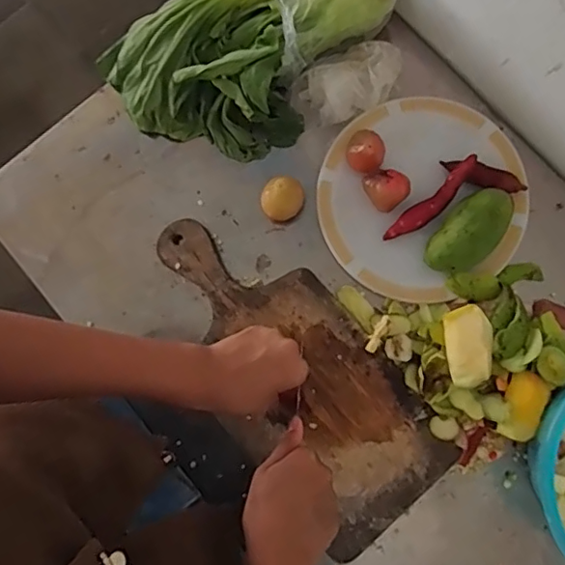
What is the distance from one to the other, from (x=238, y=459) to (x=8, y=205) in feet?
1.233

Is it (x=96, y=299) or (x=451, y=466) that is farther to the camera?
(x=96, y=299)

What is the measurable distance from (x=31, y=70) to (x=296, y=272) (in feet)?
4.355

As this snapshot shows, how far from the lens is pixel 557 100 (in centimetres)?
48.5

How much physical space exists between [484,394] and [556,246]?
179 millimetres

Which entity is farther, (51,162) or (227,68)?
(51,162)

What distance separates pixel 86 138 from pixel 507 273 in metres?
0.491

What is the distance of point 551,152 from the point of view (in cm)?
55.5

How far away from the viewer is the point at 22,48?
154.1cm

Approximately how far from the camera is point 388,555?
0.547 metres

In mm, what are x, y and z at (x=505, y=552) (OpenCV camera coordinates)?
(220, 266, 539)

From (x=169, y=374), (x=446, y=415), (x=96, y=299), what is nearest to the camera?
(x=169, y=374)

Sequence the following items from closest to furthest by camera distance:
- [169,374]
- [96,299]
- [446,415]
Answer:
[169,374] < [446,415] < [96,299]

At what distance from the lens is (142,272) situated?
0.617 meters

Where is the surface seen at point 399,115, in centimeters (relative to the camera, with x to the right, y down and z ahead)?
(12.8, -18.3, 58.0)

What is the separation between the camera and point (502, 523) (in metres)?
0.541

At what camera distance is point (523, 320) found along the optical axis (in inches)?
20.60

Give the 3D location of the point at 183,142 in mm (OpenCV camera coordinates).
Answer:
(-111, -160, 628)

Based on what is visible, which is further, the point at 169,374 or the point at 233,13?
the point at 233,13

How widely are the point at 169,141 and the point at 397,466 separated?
0.427 metres

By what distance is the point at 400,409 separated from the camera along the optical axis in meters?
0.552

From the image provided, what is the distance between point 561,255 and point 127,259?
1.545 feet

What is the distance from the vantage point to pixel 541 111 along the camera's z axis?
0.520 m
